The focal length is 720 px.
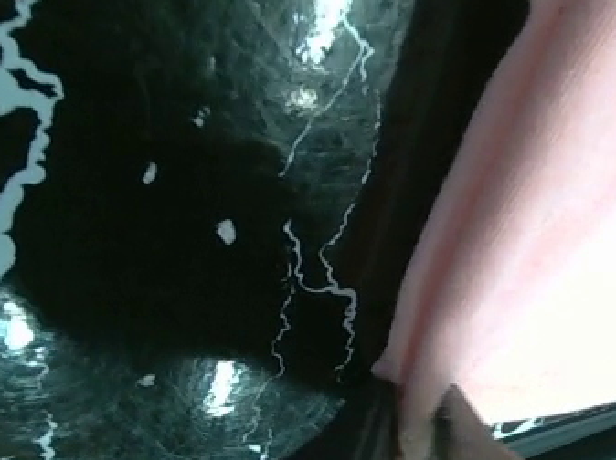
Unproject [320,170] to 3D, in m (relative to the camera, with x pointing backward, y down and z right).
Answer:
(-0.102, -0.008, 0.002)

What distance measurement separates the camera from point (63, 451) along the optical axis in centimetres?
11.7

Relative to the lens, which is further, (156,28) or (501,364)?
(501,364)

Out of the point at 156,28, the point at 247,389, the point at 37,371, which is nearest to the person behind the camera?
the point at 156,28

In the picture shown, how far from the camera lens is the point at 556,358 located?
0.15 m

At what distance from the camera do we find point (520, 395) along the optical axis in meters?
0.15

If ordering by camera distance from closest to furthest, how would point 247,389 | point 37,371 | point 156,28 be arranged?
point 156,28
point 37,371
point 247,389

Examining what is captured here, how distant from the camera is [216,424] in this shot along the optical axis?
0.428 feet

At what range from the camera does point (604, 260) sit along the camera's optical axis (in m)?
0.13

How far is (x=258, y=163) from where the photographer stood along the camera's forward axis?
0.10 m

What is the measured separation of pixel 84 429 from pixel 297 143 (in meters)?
0.06

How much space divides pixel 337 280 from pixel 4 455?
0.06 metres

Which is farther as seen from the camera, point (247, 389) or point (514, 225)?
point (247, 389)

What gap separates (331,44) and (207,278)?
0.04 meters

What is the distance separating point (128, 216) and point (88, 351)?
0.078 feet

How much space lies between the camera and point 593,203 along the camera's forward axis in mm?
118

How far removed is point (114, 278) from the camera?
9.9 centimetres

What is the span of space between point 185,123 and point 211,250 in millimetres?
21

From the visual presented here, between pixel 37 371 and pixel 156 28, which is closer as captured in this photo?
pixel 156 28

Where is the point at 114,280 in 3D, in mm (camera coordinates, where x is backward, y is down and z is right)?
(-99, 7, -25)

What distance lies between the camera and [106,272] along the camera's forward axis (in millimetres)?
98

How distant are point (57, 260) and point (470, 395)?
0.08m

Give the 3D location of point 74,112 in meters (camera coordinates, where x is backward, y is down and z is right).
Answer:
(-0.082, -0.012, -0.025)
